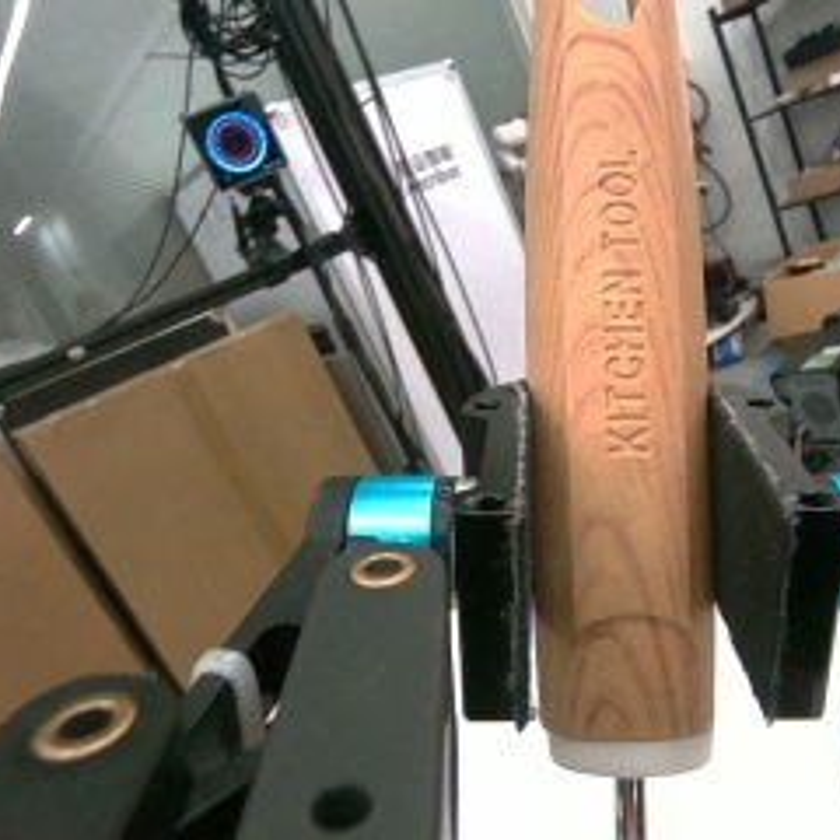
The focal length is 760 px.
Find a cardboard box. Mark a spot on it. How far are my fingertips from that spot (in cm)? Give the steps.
Where the fingertips would meet: at (597, 477), depth: about 11.2 cm
Cardboard box: at (180, 463), depth: about 186.7 cm
Ahead = object depth - fingertip depth = 186.7 - 11.2 = 175.5 cm
Right of the fingertips: about -88.6 cm
Down from the fingertips: about 9.6 cm
Total distance = sqrt(ahead^2 + right^2 + down^2) = sqrt(175.5^2 + (-88.6)^2 + 9.6^2) = 196.8 cm
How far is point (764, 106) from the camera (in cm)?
302.7
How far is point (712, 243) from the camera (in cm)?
332.6
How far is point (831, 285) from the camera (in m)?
2.447
